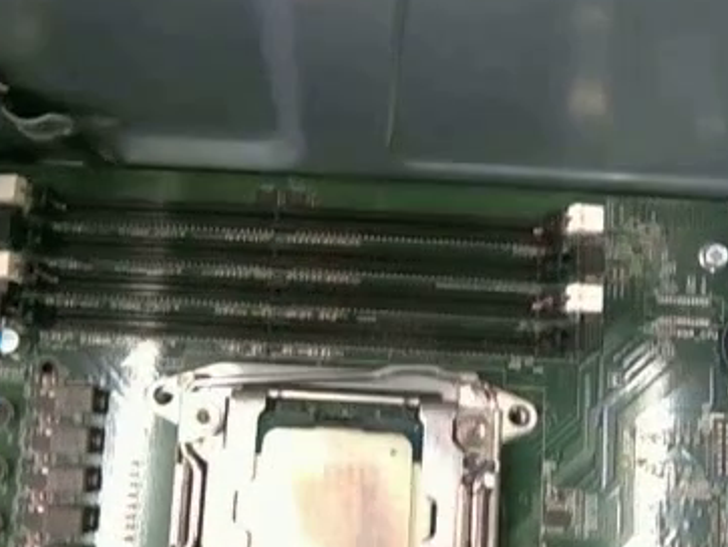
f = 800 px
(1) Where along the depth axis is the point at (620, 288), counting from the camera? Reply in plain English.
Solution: Looks like 21.8 cm.
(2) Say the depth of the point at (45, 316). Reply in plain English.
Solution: Maybe 21.0 cm.
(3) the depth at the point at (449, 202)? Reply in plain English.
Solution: Its depth is about 22.0 cm.
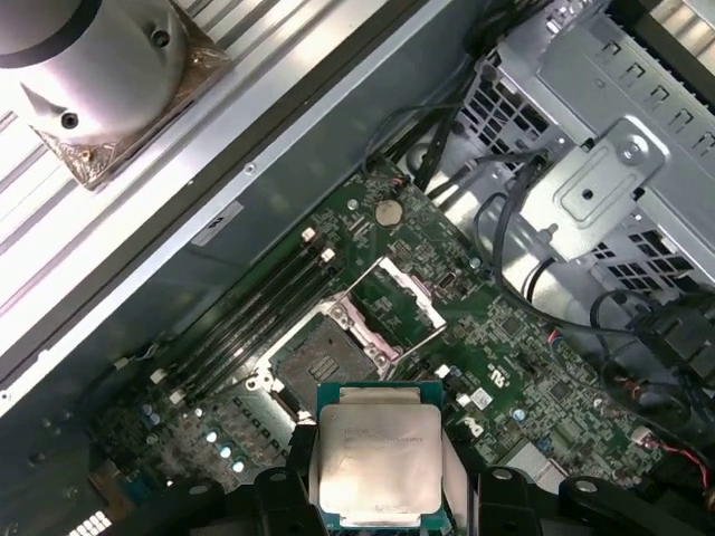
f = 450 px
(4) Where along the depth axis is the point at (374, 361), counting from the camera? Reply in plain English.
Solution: Looks like 32.0 cm.
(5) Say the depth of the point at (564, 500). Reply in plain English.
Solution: Maybe 10.5 cm.
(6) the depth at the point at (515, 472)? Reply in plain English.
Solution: Its depth is about 11.2 cm.
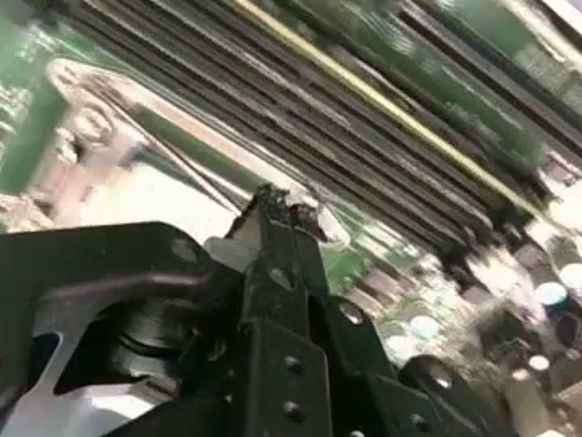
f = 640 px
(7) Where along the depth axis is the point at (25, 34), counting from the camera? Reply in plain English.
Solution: Looks like 17.1 cm.
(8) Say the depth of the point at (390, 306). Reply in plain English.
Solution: Maybe 22.5 cm.
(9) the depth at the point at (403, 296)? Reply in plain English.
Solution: Its depth is about 22.2 cm.
